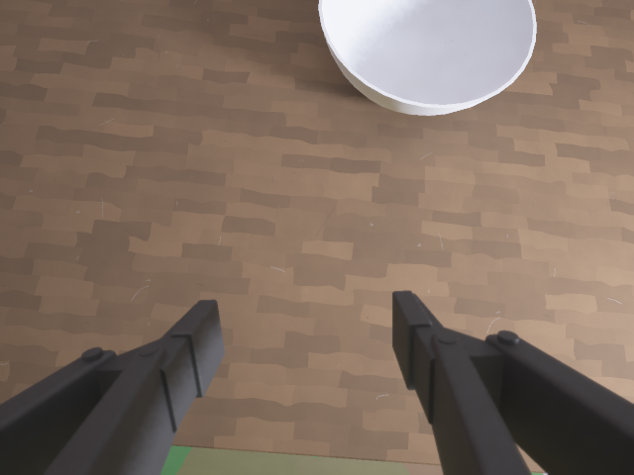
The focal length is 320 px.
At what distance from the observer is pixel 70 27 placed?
336 millimetres

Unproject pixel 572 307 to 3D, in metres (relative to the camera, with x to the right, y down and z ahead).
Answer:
(0.238, 0.065, 0.300)

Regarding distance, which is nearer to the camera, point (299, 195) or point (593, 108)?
point (299, 195)

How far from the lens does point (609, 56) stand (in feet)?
1.20

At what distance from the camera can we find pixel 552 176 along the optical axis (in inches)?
12.93

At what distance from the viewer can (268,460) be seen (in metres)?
0.52

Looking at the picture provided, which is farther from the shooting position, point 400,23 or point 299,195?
point 400,23

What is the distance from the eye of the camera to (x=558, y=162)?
332 mm

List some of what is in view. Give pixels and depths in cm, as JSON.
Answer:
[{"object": "bowl", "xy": [429, 49], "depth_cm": 34.9}]

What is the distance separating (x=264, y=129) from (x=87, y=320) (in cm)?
23.5

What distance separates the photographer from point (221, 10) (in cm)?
35.0

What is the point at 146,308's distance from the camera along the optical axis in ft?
0.92

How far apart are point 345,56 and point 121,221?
0.876 feet

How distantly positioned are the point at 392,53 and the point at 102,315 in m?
0.38

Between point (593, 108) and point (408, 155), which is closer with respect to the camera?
point (408, 155)

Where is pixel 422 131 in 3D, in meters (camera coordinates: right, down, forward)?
(0.109, -0.110, 0.332)

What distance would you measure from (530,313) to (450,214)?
11.6 centimetres

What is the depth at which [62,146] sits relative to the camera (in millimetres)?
308
